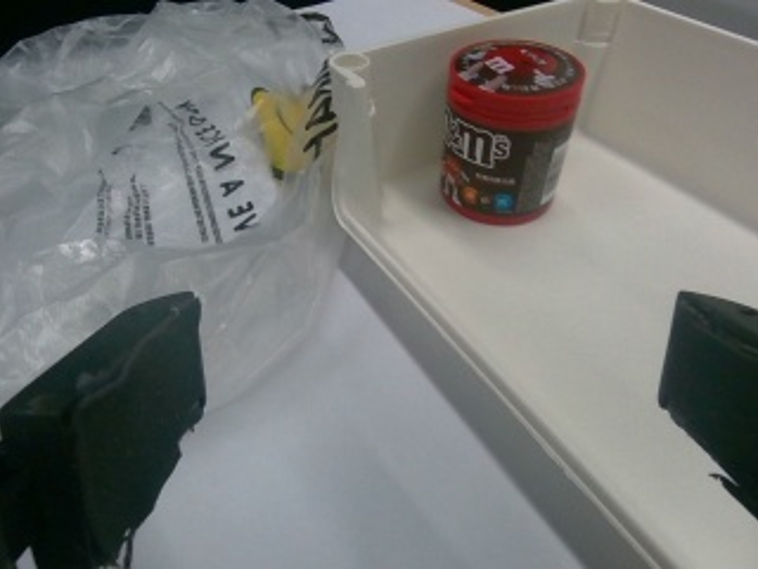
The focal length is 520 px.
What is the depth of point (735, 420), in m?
0.076
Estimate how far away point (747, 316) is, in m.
0.079
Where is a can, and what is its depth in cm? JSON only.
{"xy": [508, 131], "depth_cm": 23.5}
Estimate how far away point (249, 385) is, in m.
0.199
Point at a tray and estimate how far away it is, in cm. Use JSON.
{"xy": [716, 152], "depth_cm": 28.3}
